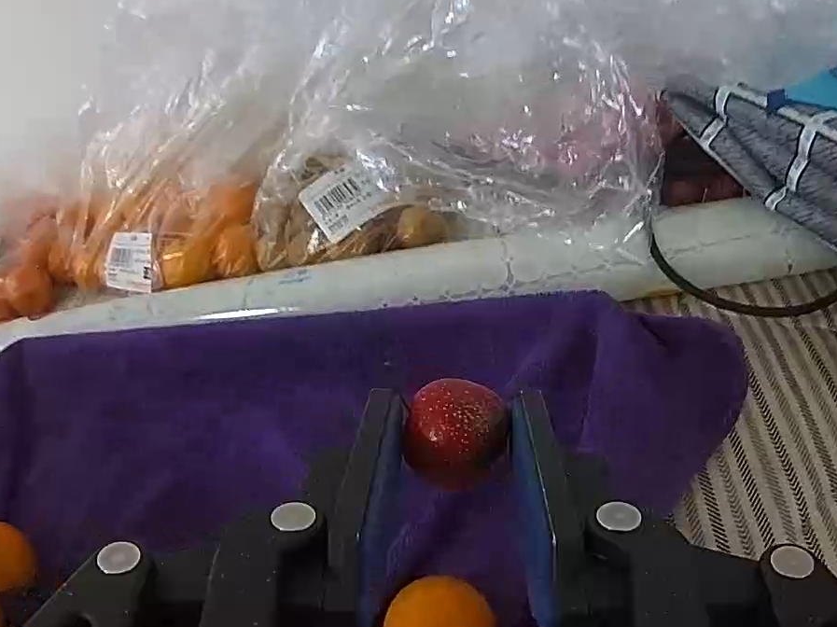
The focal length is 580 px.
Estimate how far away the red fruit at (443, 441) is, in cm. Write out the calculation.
Physical size: about 2.2 cm
Edges: (420, 473), (484, 387)
Apparent size = sqrt((484 - 420)^2 + (473 - 387)^2) = 107 px
Distance = focal length * physical size / apparent size = 580 * 2.2 / 107 = 11.9 cm
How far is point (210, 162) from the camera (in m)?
0.335
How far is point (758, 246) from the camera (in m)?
0.221
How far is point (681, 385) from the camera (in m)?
0.187
